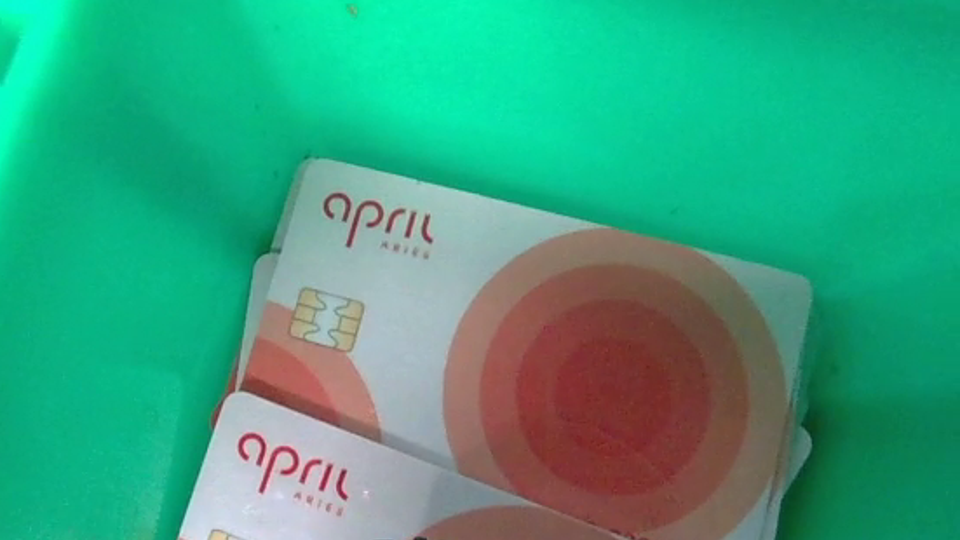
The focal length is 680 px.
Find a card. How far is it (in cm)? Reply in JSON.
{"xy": [598, 371], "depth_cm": 10.8}
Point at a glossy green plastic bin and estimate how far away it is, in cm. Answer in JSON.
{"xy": [737, 86], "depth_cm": 7.5}
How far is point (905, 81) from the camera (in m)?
0.07
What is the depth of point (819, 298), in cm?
10.8
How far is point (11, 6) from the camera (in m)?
0.06
